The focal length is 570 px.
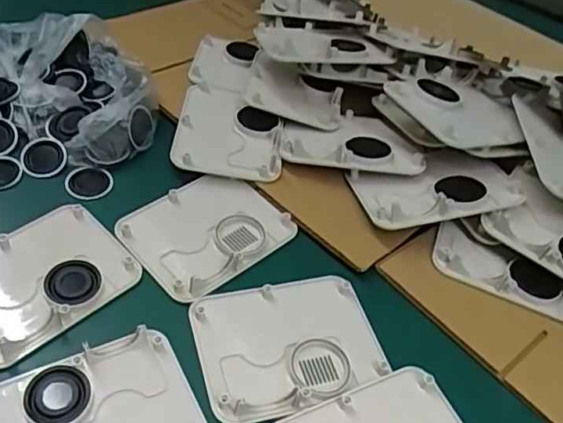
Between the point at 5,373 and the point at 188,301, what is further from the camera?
the point at 188,301

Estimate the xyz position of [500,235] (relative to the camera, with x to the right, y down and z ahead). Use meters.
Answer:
(0.172, 0.019, 0.468)

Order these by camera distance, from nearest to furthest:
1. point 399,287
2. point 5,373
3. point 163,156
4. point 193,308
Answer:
1. point 5,373
2. point 193,308
3. point 399,287
4. point 163,156

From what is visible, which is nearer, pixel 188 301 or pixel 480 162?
pixel 188 301

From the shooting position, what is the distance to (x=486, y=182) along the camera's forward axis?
1.595 ft

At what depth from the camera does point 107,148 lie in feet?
1.615

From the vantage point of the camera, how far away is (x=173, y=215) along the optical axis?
0.465 meters

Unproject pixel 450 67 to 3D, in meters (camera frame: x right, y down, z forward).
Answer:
(0.160, -0.136, 0.558)

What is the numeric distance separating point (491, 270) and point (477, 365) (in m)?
0.086

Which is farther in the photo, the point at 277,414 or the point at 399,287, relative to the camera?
the point at 399,287

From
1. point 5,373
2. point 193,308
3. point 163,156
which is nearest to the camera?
point 5,373

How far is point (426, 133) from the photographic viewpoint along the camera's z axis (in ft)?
1.693

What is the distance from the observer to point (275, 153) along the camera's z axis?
1.668 feet

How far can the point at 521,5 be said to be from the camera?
83.4cm

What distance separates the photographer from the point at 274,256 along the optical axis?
453 mm

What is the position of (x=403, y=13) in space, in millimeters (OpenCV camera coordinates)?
(170, -276, 818)

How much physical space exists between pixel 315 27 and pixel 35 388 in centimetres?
44.4

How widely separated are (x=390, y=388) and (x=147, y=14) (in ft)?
1.650

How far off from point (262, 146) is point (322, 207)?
3.07 inches

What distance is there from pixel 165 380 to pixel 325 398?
0.345 feet

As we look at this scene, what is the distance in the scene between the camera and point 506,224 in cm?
46.4

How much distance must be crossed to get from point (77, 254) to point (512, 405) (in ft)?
1.060

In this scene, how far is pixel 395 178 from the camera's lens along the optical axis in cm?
50.0
